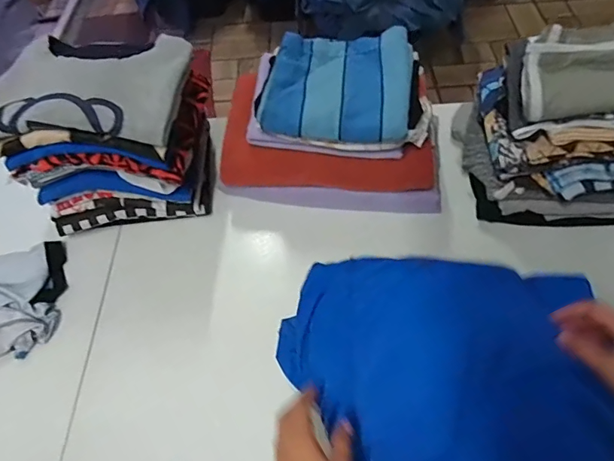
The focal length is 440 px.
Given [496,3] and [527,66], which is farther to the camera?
[496,3]

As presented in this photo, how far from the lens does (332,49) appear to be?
683 millimetres

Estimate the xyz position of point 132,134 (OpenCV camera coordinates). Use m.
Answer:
(-0.225, -0.123, 0.560)

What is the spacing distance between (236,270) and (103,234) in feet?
0.767

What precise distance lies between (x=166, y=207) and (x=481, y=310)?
1.612ft

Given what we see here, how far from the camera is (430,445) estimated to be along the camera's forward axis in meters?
0.514

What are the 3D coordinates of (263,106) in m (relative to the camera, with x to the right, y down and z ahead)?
(-0.062, -0.176, 0.622)

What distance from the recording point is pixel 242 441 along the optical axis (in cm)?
75.5

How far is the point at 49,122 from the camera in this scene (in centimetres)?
54.6

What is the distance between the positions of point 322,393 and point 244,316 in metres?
0.285

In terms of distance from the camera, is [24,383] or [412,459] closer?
[412,459]

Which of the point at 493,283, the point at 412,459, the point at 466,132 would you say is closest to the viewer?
the point at 412,459

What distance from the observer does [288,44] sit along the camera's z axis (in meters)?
0.664

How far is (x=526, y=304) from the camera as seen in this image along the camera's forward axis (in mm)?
549

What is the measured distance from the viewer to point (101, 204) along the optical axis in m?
0.690

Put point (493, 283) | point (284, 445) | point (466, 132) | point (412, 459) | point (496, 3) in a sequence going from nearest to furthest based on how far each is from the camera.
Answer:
1. point (284, 445)
2. point (412, 459)
3. point (493, 283)
4. point (466, 132)
5. point (496, 3)

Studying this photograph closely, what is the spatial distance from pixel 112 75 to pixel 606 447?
0.741m

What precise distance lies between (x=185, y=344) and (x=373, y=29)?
1.403 metres

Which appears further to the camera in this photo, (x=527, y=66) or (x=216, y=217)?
(x=216, y=217)

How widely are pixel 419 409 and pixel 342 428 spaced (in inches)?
4.79

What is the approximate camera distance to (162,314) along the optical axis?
74.6cm

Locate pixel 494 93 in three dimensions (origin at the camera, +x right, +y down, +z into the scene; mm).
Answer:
(287, -209, 683)

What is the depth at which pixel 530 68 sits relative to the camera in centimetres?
56.7
